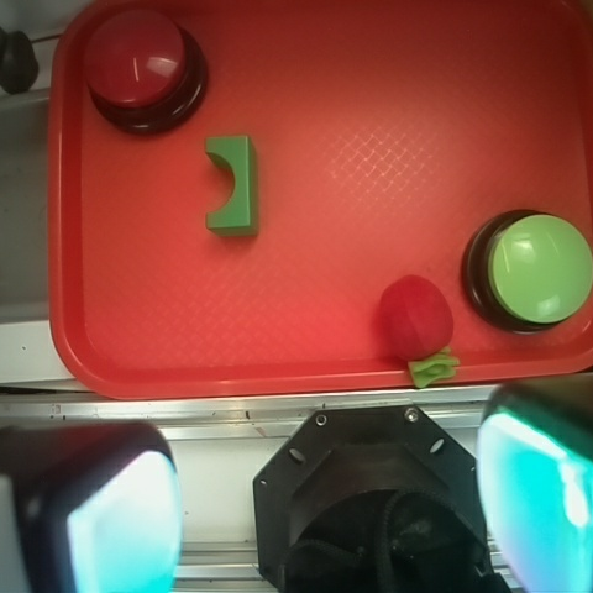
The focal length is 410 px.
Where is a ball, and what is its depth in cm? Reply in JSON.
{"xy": [416, 316], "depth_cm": 25.0}
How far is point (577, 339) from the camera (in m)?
0.290
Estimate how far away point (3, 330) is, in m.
0.279
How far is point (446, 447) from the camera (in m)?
0.265
